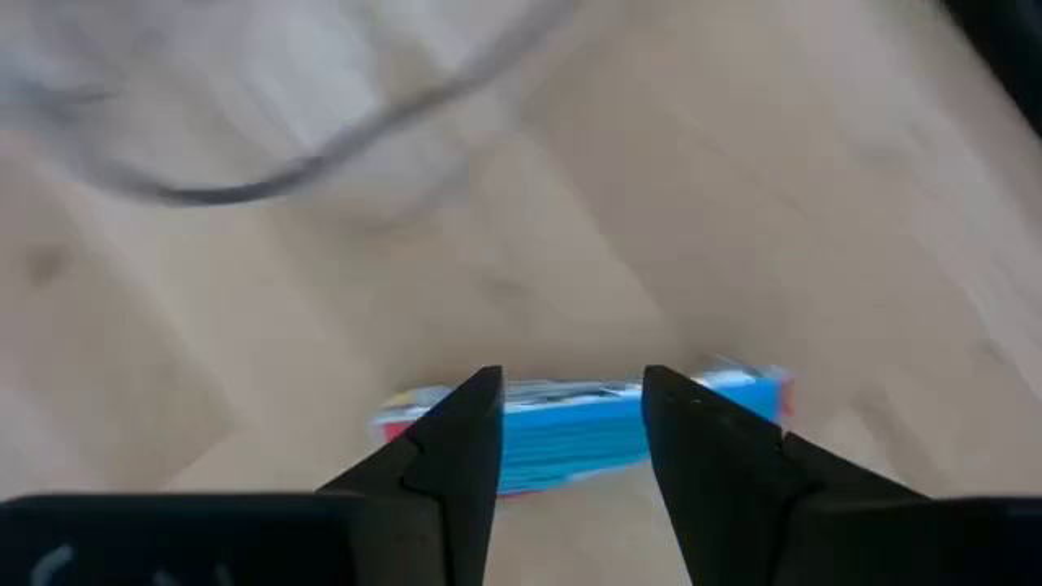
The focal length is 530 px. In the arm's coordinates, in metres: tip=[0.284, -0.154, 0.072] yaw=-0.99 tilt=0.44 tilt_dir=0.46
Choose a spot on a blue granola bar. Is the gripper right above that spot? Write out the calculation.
Blue granola bar: at (588, 427)
Where the gripper would land: (543, 367)
Error right in the image ≈ 0.012 m
Error up in the image ≈ -0.018 m
Image right, in the arm's axes = (cos(yaw), sin(yaw)) = (cos(-0.99), sin(-0.99)) = (0.549, -0.836)
Image up, in the arm's axes = (-sin(yaw), cos(yaw)) = (0.836, 0.549)
Move = error right · image right + error up · image up = 0.012 · (0.549, -0.836) + (-0.018) · (0.836, 0.549) = (-0.008, -0.020) m
Target = tip + move = (0.284, -0.154) + (-0.008, -0.020) = (0.276, -0.174) m
Distance to move = √((-0.008)² + (-0.020)²) = 0.022 m
Lined up (within 0.02 m)? 0.022 ≥ 0.02, so no
